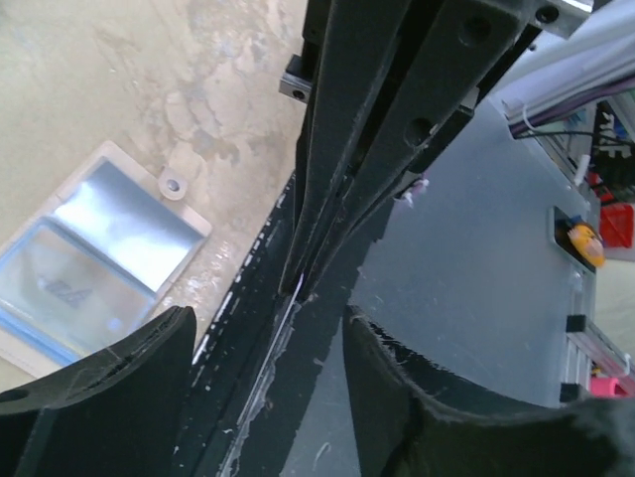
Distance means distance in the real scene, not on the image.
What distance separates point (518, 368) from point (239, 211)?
446 millimetres

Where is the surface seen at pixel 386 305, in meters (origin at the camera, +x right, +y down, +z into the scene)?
(0.072, 0.071, 0.458)

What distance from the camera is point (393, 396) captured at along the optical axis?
0.261 feet

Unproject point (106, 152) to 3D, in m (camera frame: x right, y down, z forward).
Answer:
(-0.161, -0.066, 0.315)

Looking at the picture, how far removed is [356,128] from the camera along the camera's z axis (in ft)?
0.459

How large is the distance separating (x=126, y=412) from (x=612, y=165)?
5.492ft

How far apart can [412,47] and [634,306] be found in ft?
5.478

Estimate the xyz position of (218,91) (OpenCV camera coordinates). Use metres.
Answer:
(-0.092, -0.136, 0.391)

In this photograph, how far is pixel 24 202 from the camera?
0.273 m

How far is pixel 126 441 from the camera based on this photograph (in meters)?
0.081

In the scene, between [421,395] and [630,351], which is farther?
[630,351]

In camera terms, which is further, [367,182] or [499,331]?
[499,331]

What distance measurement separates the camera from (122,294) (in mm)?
292

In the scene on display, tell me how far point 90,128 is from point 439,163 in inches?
16.69

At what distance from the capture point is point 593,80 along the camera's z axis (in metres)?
0.640

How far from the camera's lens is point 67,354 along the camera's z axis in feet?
0.874

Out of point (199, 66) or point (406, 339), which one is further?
point (406, 339)

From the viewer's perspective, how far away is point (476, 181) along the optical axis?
62.5 centimetres

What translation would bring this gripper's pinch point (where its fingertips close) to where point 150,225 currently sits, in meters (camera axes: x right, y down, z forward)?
(-0.106, -0.036, 0.160)

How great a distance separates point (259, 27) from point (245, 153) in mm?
148

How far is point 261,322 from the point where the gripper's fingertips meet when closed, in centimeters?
22.0

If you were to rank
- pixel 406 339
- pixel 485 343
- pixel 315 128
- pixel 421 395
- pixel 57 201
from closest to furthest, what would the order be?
1. pixel 421 395
2. pixel 315 128
3. pixel 57 201
4. pixel 406 339
5. pixel 485 343

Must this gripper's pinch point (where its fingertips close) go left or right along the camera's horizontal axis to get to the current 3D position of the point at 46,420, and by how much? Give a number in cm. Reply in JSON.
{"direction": "left", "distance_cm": 1.8}

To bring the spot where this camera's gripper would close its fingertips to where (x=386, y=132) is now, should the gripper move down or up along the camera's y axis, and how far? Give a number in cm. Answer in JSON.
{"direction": "up", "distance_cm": 6.0}

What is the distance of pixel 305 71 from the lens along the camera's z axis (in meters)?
0.188

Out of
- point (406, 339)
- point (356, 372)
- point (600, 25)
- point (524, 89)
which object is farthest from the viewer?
point (524, 89)

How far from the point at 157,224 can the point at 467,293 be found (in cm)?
40.0
